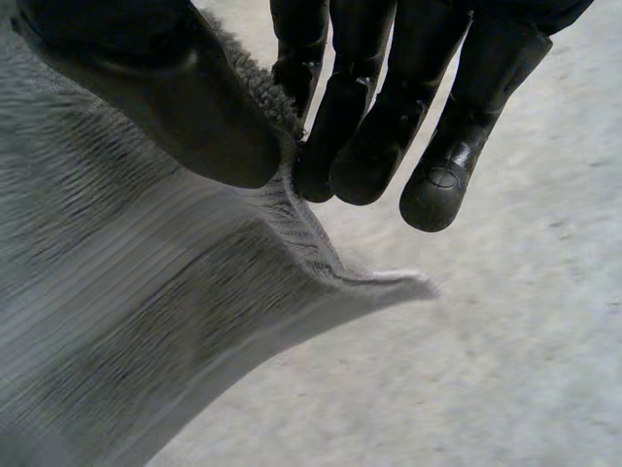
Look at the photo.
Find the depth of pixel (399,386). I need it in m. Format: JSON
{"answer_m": 0.482}
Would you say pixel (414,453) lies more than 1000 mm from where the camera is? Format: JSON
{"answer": false}
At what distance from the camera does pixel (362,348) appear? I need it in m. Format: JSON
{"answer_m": 0.486}
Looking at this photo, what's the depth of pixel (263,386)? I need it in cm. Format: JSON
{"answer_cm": 48.2}
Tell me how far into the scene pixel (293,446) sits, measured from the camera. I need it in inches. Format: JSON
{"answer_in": 18.8}
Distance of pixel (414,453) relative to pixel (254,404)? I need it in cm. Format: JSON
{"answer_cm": 21.0}
